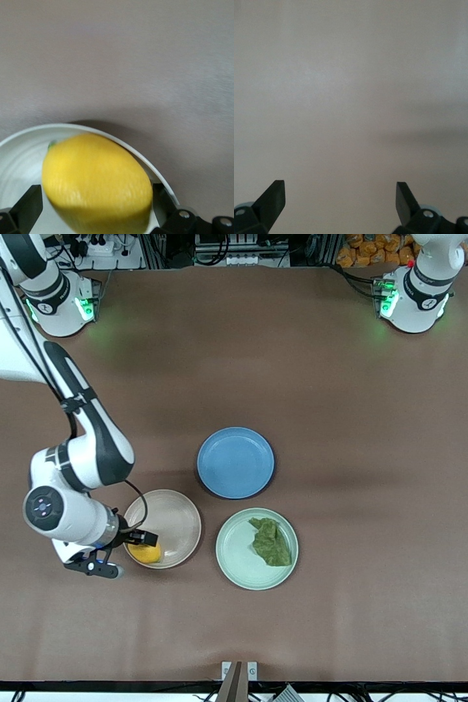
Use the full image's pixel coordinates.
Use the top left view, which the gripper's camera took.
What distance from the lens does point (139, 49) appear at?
15.7 centimetres

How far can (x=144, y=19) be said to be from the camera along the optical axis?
0.16 metres

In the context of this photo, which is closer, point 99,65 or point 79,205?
point 79,205

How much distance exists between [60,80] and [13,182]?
10.3 centimetres

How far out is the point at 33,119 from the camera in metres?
0.17

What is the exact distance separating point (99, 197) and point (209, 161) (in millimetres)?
93

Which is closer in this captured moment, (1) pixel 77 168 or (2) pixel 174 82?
(1) pixel 77 168

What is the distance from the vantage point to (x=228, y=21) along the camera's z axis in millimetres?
147

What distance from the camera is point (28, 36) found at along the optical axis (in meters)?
0.17

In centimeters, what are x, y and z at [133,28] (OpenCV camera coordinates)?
(1.4, -7.4, 15.7)

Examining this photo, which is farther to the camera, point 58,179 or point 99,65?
point 99,65

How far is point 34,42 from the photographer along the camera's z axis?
0.560 feet

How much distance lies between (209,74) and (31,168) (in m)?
0.17

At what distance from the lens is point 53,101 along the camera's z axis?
169mm

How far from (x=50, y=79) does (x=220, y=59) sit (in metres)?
0.14

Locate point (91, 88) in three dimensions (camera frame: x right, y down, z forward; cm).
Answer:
(-2.3, -2.5, 16.4)

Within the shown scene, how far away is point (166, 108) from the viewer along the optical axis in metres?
0.15
